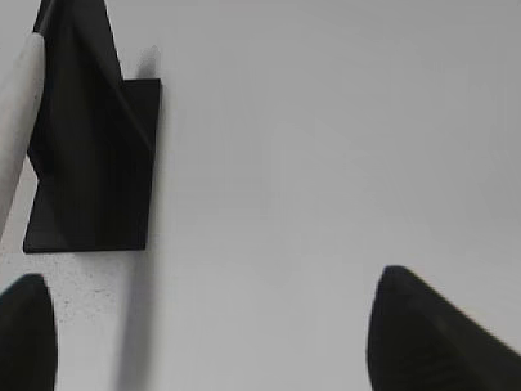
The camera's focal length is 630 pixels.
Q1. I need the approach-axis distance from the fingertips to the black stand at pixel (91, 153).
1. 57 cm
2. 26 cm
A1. 2.

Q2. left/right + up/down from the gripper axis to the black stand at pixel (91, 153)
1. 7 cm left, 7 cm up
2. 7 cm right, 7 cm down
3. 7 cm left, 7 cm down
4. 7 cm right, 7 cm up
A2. 3.

